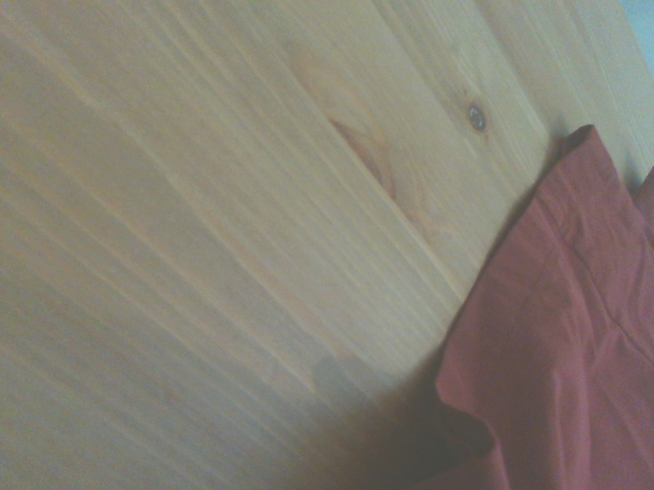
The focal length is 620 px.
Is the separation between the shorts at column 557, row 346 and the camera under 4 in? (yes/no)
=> no
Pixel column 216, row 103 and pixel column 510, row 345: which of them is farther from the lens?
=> pixel column 510, row 345
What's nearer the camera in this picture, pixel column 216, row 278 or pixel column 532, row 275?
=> pixel column 216, row 278
